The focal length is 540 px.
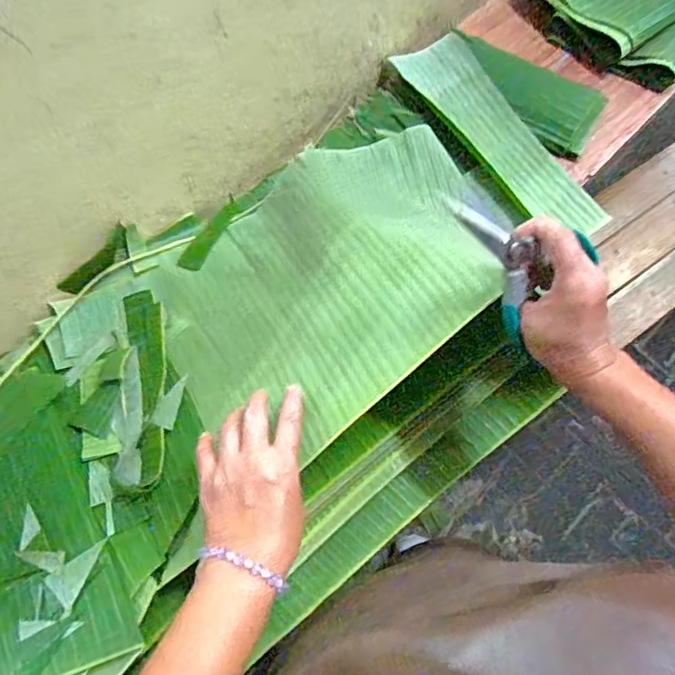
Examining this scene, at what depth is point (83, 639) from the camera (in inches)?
17.39

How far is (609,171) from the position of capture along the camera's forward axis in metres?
1.611

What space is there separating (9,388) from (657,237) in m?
1.091

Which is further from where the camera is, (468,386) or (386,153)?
(386,153)

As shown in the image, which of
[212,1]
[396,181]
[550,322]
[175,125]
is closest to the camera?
[550,322]

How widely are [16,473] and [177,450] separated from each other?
0.509 ft

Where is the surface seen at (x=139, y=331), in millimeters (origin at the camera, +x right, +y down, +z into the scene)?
(-214, -5, 595)

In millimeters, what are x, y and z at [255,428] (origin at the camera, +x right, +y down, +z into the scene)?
(-65, 73, 428)

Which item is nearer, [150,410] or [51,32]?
[51,32]

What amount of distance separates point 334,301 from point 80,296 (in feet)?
0.987

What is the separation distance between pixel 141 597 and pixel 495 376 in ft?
1.350

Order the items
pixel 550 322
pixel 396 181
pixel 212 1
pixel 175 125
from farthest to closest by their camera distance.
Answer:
pixel 396 181, pixel 175 125, pixel 212 1, pixel 550 322

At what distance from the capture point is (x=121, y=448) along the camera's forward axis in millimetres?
532

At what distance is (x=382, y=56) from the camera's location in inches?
29.04

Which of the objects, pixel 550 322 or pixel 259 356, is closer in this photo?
pixel 550 322

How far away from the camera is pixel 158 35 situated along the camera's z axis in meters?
0.482

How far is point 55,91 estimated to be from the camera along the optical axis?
444 mm

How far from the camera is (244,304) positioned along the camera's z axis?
0.582 metres

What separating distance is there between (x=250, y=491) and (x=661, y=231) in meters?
0.986

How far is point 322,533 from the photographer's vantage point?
20.74 inches

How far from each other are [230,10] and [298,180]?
0.181 m

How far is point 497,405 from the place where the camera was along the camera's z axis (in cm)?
60.1

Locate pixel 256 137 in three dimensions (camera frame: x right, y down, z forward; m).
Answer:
(-0.096, -0.240, 0.667)
